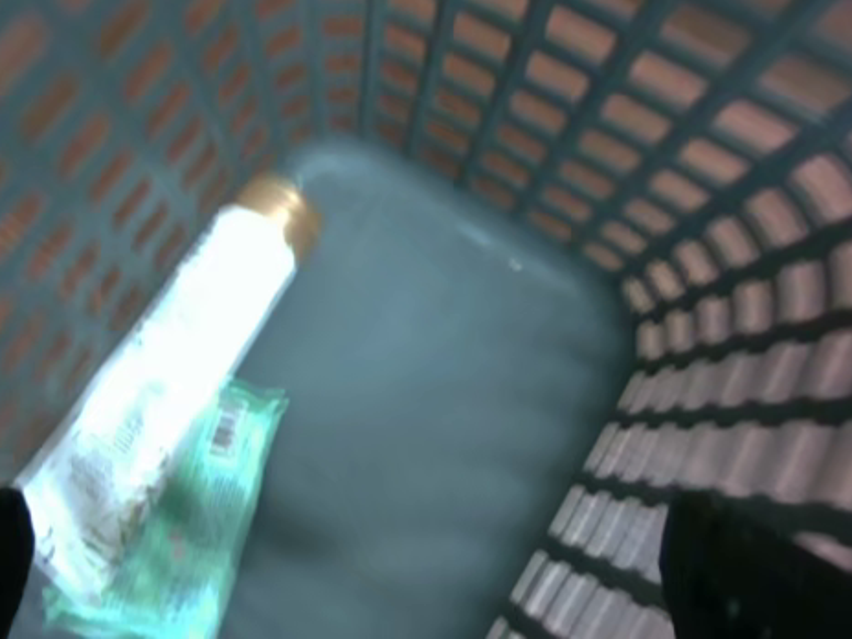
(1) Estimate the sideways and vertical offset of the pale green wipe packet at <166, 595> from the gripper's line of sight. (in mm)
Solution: Correction is 79 mm left and 164 mm down.
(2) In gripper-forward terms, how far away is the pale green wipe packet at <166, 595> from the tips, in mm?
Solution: The pale green wipe packet at <166, 595> is 115 mm ahead.
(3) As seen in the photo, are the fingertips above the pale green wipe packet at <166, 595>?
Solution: Yes.
